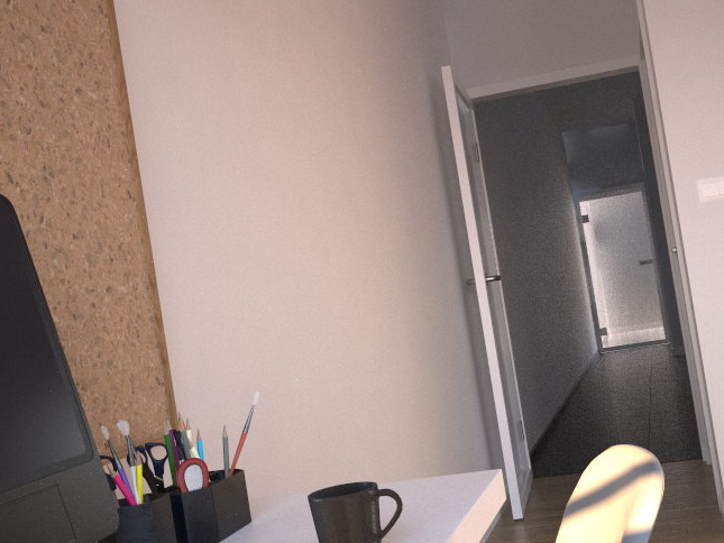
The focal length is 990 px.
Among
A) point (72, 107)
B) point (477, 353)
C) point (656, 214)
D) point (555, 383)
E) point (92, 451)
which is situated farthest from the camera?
point (656, 214)

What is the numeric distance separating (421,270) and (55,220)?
2488mm

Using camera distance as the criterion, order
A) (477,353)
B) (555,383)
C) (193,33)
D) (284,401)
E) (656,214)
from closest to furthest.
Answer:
(193,33), (284,401), (477,353), (555,383), (656,214)

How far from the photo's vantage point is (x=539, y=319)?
7288 mm

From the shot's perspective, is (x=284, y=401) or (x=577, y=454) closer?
(x=284, y=401)

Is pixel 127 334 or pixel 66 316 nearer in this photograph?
pixel 66 316

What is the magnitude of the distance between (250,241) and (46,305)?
3.66ft

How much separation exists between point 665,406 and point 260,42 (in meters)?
5.37

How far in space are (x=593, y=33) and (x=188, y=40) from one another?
136 inches

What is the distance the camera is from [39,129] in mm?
1497

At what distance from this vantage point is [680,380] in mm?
8451

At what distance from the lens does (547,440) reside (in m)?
6.48

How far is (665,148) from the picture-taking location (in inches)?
156

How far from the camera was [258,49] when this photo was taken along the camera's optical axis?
2.56m

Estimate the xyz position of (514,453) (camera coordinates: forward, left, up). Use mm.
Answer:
(4617, -716, -857)

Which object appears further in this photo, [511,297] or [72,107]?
[511,297]

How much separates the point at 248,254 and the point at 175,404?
52 cm

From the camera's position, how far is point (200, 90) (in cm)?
218

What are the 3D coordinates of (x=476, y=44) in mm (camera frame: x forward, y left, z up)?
(5311, -615, 1220)

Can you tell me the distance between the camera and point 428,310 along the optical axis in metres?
3.89

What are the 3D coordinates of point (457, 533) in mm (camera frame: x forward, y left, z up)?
(1213, -117, -322)

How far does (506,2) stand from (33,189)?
4.22 m

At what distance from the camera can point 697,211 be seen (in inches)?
142
